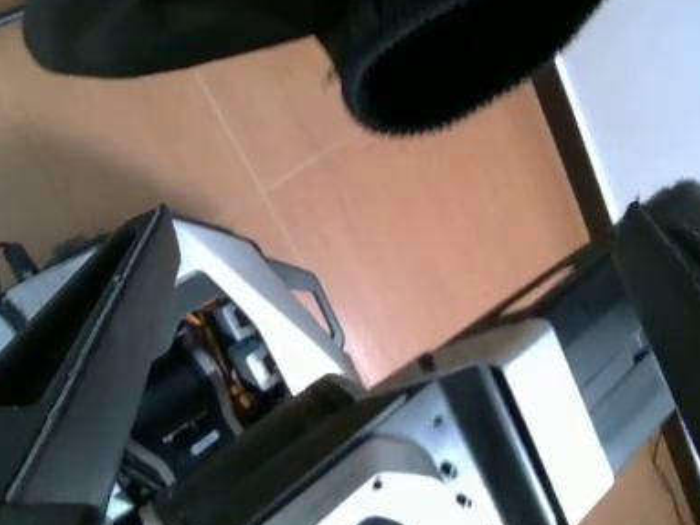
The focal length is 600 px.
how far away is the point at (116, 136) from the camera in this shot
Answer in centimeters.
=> 108.6cm
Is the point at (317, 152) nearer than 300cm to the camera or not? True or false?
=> True
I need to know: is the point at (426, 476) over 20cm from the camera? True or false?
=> True
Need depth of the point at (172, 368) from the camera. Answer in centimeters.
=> 96.7cm
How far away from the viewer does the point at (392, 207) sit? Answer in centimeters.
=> 140.3cm
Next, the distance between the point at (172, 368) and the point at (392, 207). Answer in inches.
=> 25.7in
